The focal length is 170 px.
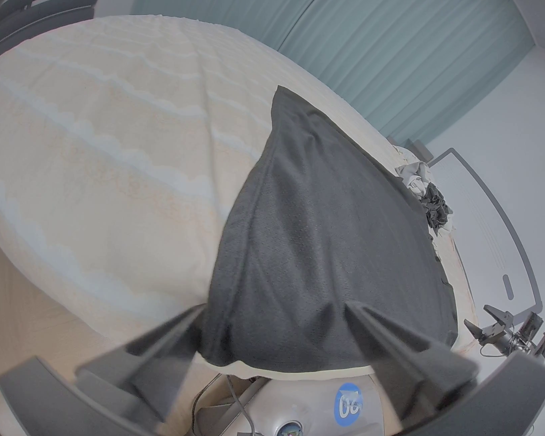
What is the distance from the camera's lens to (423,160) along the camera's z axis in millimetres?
1343

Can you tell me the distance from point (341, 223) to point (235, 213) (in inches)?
4.81

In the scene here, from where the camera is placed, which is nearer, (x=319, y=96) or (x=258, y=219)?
(x=258, y=219)

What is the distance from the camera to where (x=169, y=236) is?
0.292ft

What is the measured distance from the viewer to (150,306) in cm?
7.0

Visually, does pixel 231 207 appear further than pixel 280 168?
No

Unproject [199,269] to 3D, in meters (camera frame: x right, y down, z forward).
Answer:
(-0.040, 0.028, 0.090)

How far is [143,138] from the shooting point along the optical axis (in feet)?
0.35

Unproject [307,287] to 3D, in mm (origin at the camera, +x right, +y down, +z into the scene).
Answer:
(24, 49, 117)

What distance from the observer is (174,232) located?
91mm

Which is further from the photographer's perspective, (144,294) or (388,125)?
(388,125)

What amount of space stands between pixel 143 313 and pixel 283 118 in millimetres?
269

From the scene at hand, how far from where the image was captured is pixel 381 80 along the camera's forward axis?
1.10 m

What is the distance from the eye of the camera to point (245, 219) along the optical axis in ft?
0.38

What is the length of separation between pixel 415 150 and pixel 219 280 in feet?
7.09

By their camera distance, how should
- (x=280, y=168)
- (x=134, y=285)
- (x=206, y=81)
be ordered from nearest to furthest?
1. (x=134, y=285)
2. (x=280, y=168)
3. (x=206, y=81)

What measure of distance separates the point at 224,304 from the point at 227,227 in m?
0.05

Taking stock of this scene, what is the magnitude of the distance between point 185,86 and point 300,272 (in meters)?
0.23

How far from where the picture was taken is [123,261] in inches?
2.78

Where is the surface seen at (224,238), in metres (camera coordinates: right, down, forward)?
(-0.030, 0.013, 0.105)

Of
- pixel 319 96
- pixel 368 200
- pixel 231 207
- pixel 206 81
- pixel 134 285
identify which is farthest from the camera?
pixel 319 96

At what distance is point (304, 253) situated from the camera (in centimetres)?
12.9

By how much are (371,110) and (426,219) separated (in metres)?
1.41
